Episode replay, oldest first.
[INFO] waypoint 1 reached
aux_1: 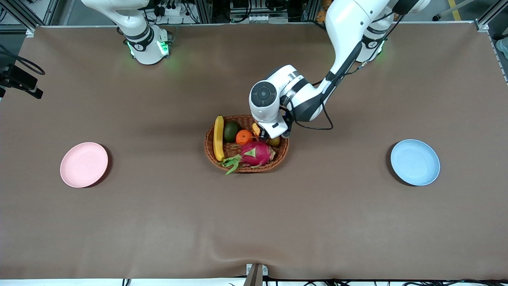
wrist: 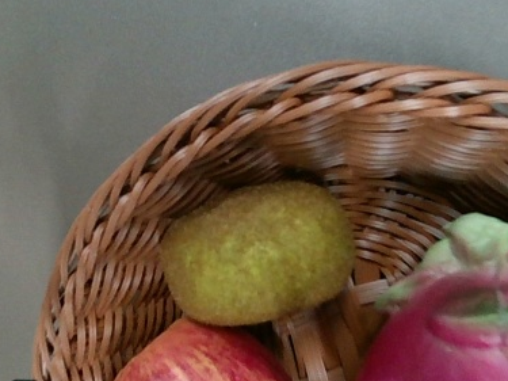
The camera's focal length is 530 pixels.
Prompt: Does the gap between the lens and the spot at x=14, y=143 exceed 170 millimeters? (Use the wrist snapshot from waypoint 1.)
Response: Yes

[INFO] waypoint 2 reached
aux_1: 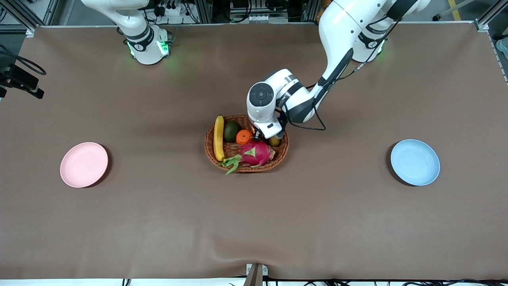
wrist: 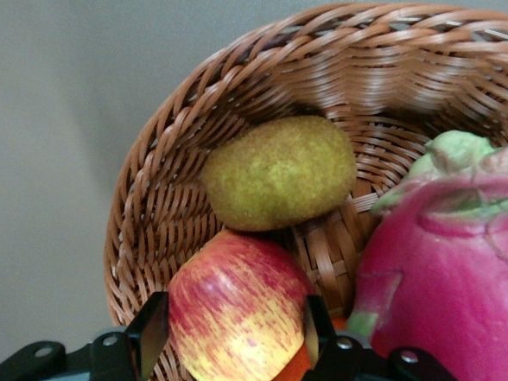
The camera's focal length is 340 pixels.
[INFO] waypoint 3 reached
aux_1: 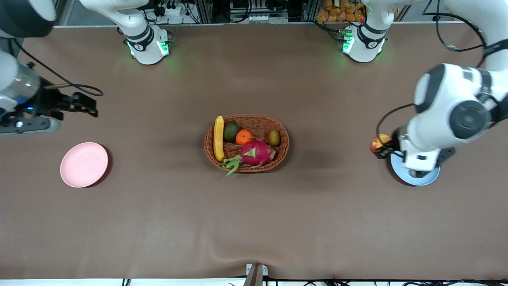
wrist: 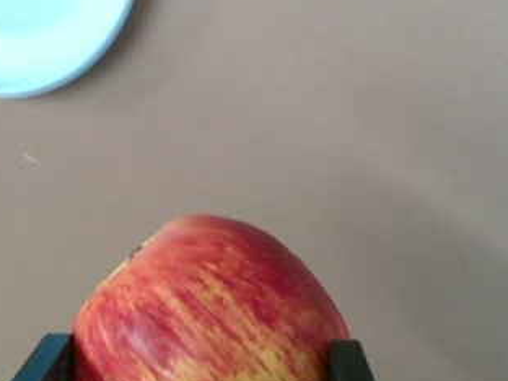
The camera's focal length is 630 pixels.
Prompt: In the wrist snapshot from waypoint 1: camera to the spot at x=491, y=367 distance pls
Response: 141 millimeters

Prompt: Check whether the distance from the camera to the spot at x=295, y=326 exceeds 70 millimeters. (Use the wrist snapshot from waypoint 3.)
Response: Yes

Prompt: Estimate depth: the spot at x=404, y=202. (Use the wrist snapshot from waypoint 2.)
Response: 129 millimeters

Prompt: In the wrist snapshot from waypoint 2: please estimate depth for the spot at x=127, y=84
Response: 206 millimeters

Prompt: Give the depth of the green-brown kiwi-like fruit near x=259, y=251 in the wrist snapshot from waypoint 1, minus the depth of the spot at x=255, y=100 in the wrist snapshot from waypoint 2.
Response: 23 millimeters

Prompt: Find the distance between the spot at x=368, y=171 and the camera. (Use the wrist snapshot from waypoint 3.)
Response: 404 millimeters

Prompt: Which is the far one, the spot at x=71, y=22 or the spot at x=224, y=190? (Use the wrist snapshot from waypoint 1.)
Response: The spot at x=71, y=22

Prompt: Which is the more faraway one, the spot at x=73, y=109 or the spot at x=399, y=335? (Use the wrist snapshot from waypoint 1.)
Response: The spot at x=73, y=109

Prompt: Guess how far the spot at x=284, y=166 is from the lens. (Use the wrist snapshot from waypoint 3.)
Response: 412 millimeters

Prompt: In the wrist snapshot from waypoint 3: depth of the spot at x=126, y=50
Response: 401 millimeters

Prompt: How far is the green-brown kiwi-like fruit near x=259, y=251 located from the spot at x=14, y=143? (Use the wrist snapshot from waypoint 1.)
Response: 146 millimeters

